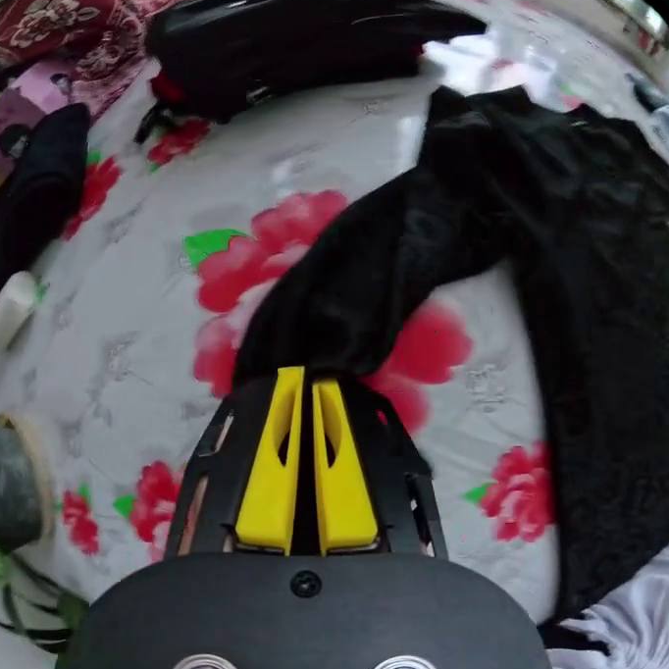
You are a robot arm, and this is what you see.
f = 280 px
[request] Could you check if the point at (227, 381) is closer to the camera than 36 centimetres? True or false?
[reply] true
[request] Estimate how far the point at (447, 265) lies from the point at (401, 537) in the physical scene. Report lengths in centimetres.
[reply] ~18.1 centimetres
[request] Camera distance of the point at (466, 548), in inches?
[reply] ~5.8 inches
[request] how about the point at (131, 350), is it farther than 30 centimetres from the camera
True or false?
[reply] false
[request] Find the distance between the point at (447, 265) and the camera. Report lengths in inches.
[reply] ~7.6 inches
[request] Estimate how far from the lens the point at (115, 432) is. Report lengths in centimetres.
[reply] ~18.8 centimetres
